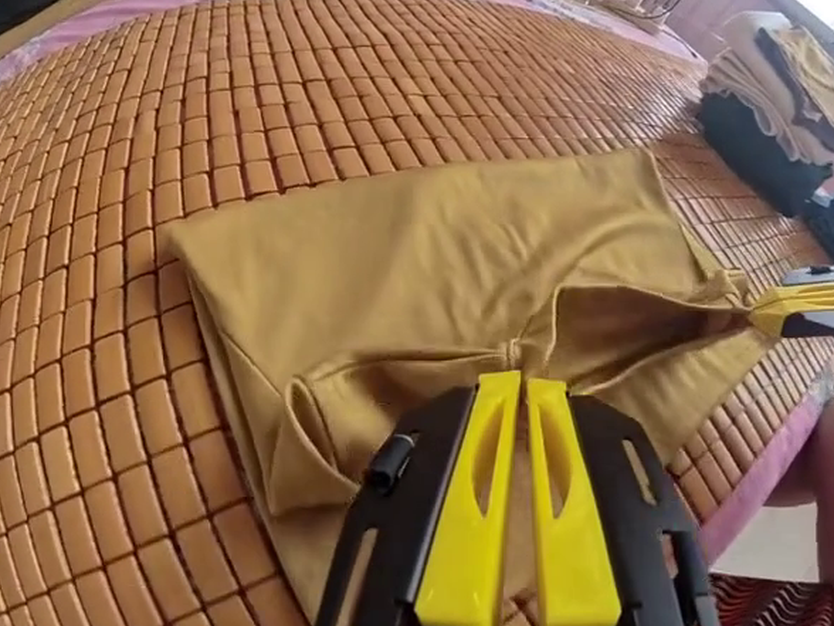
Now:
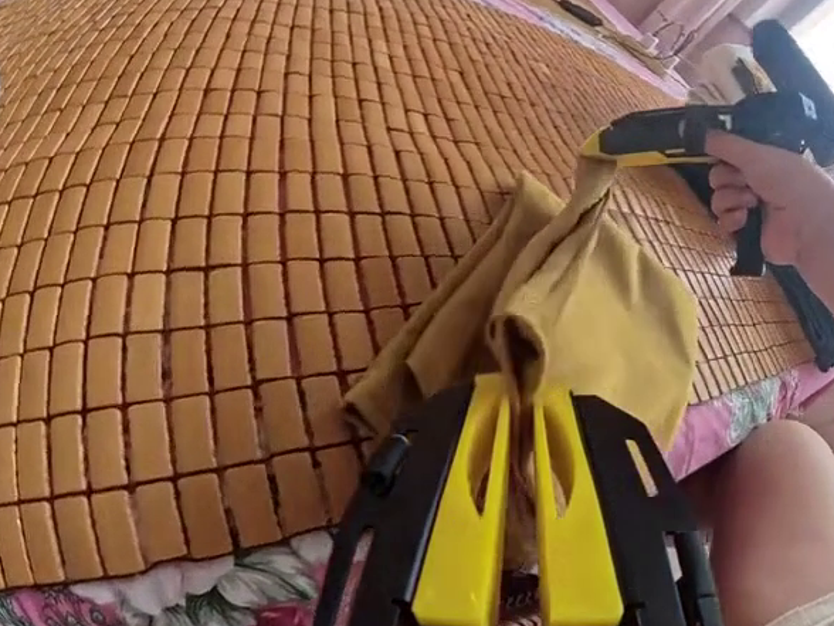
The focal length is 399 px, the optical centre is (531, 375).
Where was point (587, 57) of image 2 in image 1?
[590, 35]
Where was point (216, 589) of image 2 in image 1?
out of view
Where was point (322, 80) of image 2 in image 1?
[373, 153]
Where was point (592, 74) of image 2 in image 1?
[604, 56]
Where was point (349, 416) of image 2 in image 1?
hidden
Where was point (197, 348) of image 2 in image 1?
hidden
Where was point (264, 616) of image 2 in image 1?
out of view
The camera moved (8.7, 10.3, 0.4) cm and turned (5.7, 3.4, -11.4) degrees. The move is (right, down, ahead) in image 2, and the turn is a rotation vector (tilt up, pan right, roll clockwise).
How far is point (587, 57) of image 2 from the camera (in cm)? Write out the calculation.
Same point in image 1: (590, 35)
Lens distortion: too large to triangulate
Estimated depth ≈ 70.0 cm
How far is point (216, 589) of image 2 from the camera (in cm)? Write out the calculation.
Same point in image 1: out of view, so can't triangulate
Estimated depth ≈ 13.6 cm
